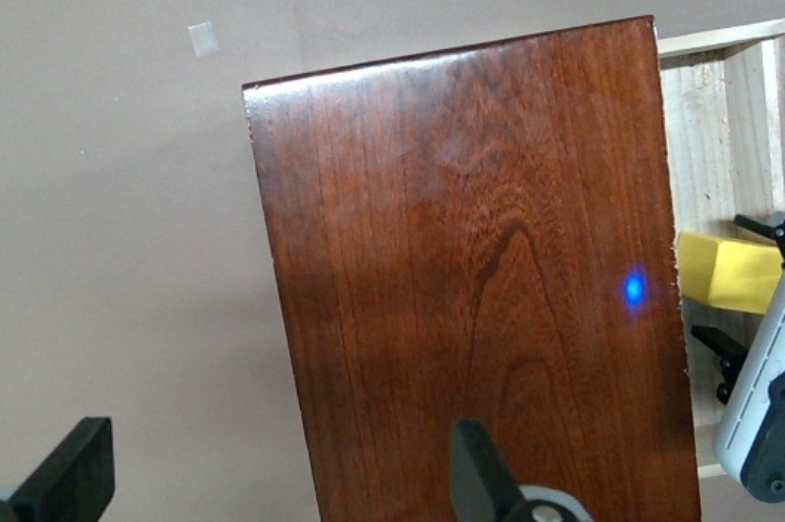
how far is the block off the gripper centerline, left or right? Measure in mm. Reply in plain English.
It's 298 millimetres right.
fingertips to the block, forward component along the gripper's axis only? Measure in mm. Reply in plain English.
239 millimetres in the pointing direction.
